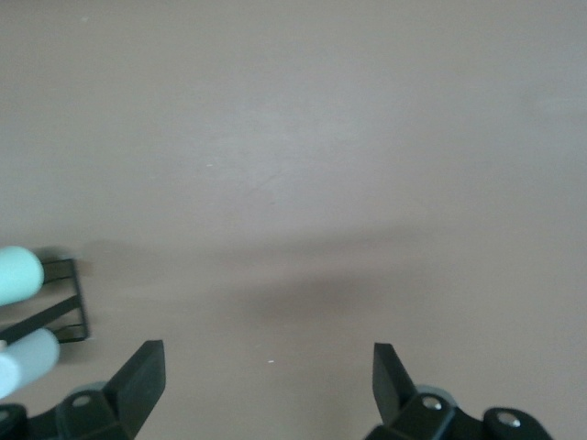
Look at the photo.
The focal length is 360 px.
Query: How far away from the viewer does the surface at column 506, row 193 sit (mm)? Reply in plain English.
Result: Looks like 555 mm.
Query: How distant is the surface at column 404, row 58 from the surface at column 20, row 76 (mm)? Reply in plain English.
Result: About 569 mm, straight-line.
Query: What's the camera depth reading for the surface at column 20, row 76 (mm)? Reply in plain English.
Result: 520 mm.
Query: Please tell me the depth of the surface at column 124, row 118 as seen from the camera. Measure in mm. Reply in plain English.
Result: I'd estimate 529 mm.
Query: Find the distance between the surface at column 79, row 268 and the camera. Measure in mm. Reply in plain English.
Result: Close to 553 mm.
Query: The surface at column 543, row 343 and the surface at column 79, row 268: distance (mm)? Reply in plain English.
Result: The distance is about 762 mm.
